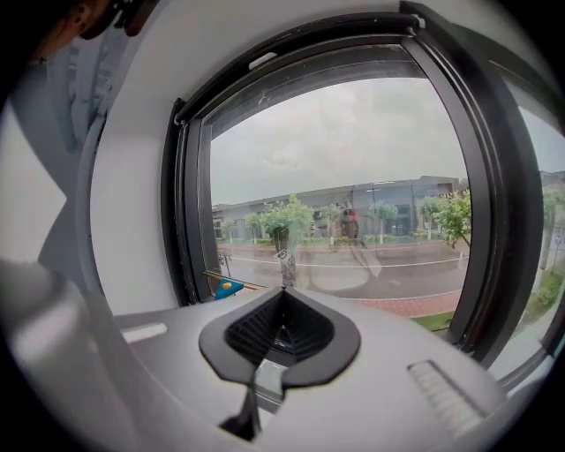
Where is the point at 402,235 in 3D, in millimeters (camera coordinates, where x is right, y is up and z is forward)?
(229, -25, 213)

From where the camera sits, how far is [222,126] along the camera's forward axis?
1.313 ft

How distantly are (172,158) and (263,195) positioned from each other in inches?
15.73

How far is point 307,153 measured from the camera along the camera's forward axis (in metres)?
0.283

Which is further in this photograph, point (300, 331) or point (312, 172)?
point (312, 172)

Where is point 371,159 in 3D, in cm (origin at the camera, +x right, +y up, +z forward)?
(17.1, 12.8, 22.6)

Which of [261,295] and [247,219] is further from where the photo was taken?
[247,219]

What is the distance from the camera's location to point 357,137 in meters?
0.232

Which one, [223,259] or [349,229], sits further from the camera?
[223,259]

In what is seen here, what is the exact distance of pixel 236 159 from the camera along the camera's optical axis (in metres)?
0.378

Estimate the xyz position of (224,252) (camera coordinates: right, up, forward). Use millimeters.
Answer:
(-216, -103, 437)

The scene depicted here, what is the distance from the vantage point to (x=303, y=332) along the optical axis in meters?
0.077

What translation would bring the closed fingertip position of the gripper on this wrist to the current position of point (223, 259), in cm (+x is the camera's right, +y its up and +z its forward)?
(-21.6, -7.7, 33.6)

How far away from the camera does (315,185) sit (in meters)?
0.283

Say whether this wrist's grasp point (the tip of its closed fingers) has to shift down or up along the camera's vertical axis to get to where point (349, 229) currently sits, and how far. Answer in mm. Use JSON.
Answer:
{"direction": "up", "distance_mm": 38}

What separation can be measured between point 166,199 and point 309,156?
488 mm

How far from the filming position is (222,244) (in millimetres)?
437

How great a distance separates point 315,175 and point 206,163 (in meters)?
0.430

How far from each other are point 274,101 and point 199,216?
1.502ft

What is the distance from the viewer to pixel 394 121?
0.624 ft

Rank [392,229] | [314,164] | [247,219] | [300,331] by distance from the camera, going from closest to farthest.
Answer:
[300,331] → [392,229] → [314,164] → [247,219]

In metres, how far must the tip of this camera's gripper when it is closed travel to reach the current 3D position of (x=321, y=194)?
0.223

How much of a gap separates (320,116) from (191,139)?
0.478 metres

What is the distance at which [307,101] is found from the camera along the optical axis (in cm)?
26.6

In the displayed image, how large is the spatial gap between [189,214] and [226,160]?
232mm

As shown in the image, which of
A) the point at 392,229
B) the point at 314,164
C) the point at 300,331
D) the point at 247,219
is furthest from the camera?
the point at 247,219

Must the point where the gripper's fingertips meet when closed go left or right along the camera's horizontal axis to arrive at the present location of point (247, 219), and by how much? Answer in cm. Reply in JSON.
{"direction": "left", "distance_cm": 10.4}
